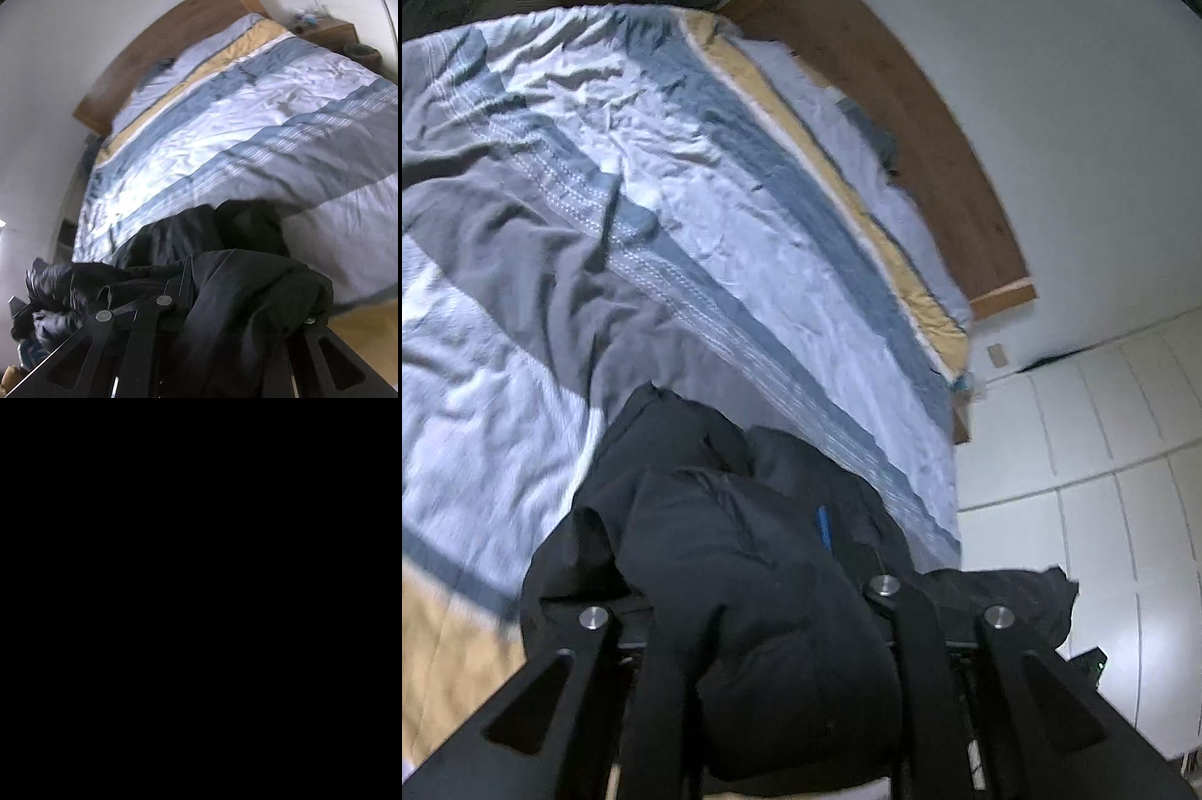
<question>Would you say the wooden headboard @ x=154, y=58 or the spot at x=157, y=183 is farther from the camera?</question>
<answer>the wooden headboard @ x=154, y=58</answer>
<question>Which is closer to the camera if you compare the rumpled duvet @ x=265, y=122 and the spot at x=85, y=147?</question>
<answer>the rumpled duvet @ x=265, y=122</answer>
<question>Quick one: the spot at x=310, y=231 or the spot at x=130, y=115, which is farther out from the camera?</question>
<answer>the spot at x=130, y=115</answer>
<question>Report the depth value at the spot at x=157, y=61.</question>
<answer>1.30 m</answer>
